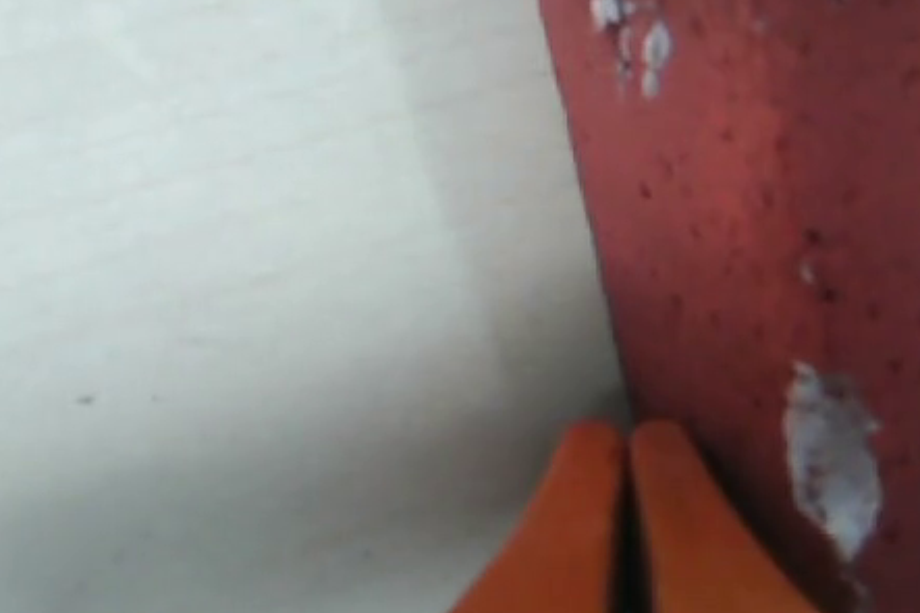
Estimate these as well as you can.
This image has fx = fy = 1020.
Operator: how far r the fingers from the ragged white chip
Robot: 37 mm
